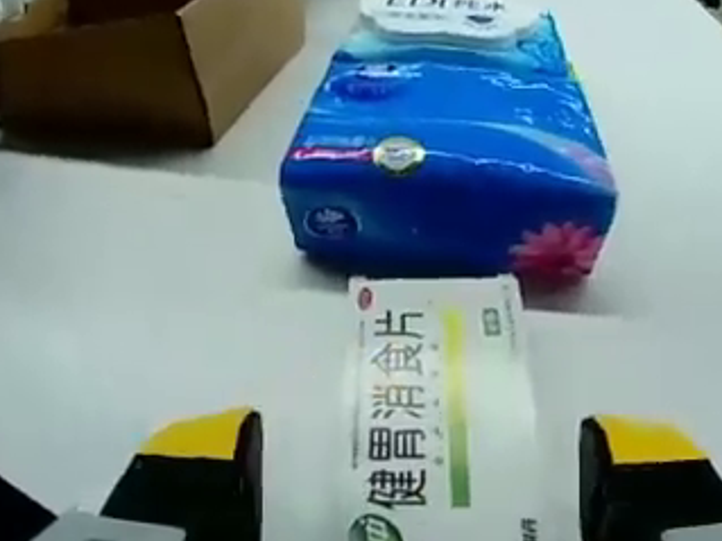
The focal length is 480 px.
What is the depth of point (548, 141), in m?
0.187
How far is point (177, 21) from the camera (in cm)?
22.6
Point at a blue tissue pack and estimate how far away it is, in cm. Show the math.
Pixel: (444, 157)
Opposite edges: (285, 159), (604, 147)
Span in pixels = √((604 − 285)² + (159 − 147)²) = 319 px
True span ≈ 13.1 cm
Distance = focal length × true span / span in pixels = 480 × 13.1 / 319 = 19.7 cm
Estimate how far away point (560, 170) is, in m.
0.175
